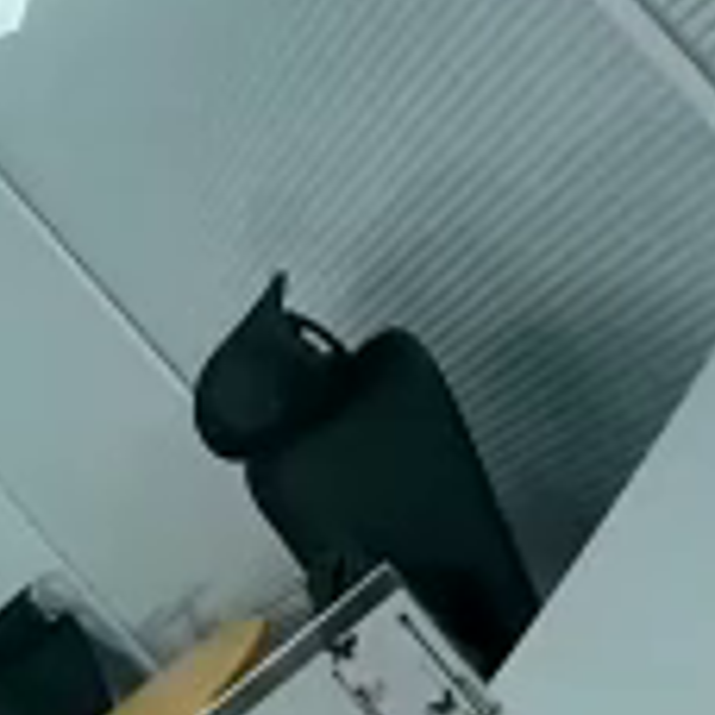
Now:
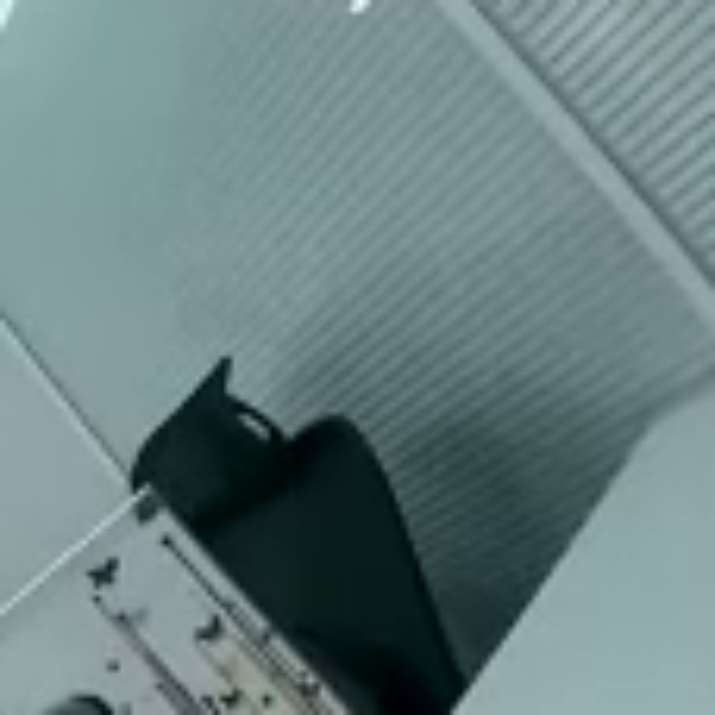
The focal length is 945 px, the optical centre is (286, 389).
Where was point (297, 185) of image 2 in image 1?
[351, 88]
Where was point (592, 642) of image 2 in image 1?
[667, 567]
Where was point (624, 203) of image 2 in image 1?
[694, 92]
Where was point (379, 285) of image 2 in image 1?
[441, 188]
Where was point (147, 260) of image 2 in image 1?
[203, 174]
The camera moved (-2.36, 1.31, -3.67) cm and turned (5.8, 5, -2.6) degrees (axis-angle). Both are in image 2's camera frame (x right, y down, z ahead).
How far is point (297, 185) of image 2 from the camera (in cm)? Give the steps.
In image 1: (351, 88)
Lens distortion: too large to triangulate
Depth by eye ≈ 130.4 cm
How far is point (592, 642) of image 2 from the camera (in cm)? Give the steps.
In image 1: (667, 567)
Lens distortion: too large to triangulate
Depth by eye ≈ 70.3 cm
